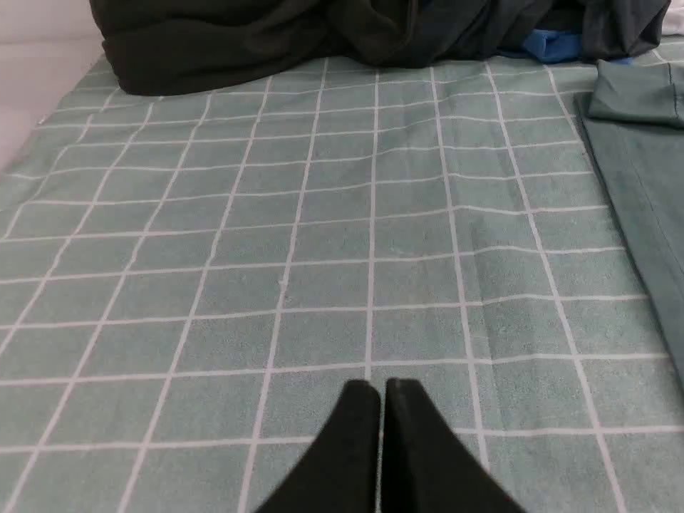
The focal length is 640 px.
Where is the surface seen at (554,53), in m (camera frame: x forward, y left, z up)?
(0.529, -0.176, 0.168)

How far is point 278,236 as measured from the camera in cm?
38.7

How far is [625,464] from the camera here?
243 mm

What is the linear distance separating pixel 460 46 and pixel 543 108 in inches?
4.44

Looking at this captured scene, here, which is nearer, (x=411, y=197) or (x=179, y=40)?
(x=411, y=197)

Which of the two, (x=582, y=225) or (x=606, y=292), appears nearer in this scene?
(x=606, y=292)

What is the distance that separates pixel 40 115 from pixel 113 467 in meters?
0.399

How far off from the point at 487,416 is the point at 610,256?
5.02 inches

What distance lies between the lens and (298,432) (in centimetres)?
27.3

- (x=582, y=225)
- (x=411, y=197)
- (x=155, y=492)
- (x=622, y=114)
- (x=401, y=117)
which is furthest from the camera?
(x=401, y=117)

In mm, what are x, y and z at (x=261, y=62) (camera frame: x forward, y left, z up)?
(571, 71, 170)

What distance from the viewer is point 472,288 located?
13.04 inches

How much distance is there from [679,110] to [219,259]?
328 millimetres

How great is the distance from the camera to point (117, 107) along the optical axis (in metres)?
0.559

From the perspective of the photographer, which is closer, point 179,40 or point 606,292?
point 606,292

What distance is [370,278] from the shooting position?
347 mm

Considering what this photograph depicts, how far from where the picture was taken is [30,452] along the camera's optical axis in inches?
11.12

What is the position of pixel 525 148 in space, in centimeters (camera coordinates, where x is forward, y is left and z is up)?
(43.6, -12.5, 7.4)

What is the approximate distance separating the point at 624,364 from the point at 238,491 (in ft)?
0.571

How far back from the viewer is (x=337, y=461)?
85 millimetres

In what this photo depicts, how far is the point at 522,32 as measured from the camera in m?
0.539

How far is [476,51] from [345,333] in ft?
1.114

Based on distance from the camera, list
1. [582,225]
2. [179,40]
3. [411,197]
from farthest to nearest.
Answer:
[179,40]
[411,197]
[582,225]
